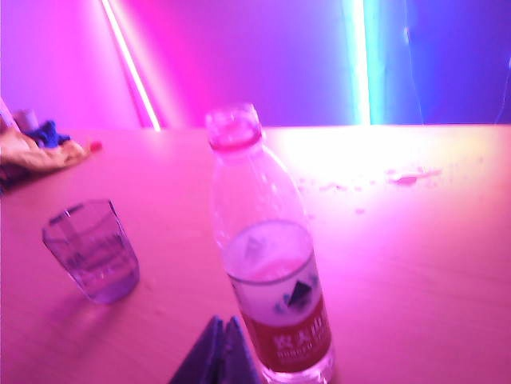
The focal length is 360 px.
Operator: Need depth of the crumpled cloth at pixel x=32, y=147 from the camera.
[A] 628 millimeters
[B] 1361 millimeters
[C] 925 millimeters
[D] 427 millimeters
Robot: C
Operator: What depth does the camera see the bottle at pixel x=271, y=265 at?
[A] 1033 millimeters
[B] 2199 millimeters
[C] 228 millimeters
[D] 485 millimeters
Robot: C
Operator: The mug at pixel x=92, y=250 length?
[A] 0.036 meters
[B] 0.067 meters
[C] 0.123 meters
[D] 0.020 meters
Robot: C
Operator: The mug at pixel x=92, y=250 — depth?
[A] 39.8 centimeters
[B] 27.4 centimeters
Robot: A
